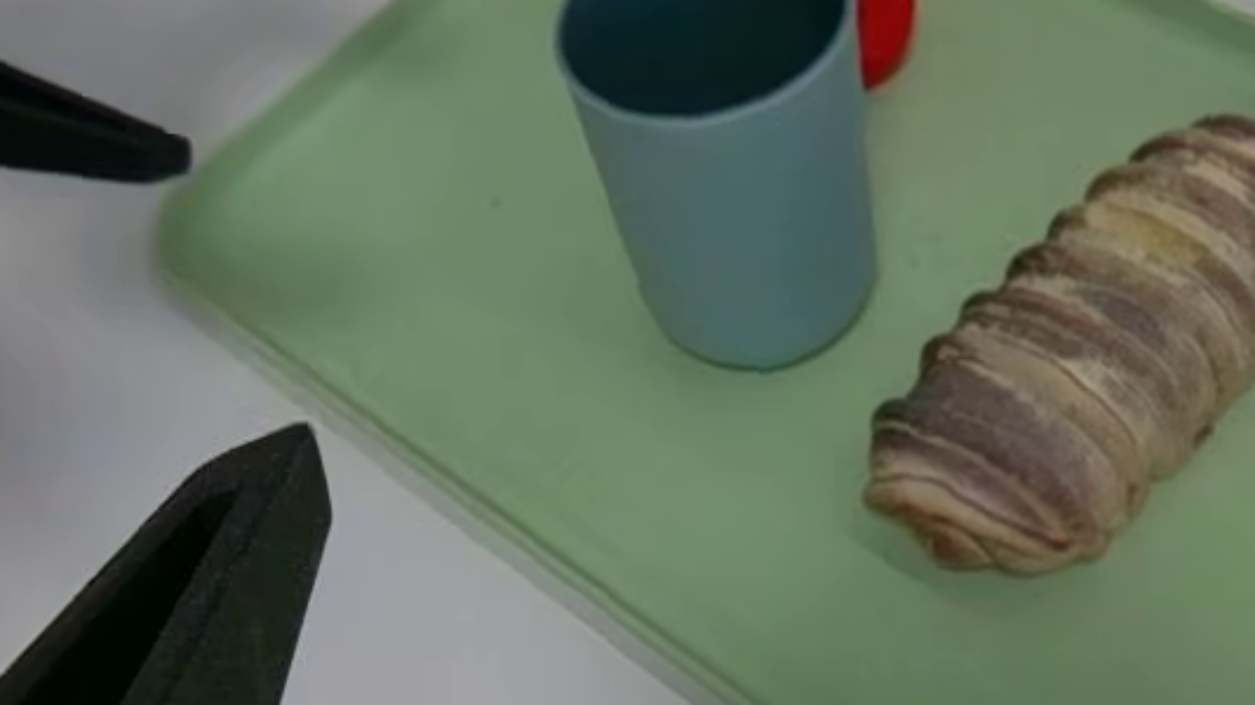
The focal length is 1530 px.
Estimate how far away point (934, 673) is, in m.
0.379
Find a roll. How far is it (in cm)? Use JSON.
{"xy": [1112, 344], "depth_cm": 37.0}
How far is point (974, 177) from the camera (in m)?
0.458
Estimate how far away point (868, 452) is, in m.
0.414
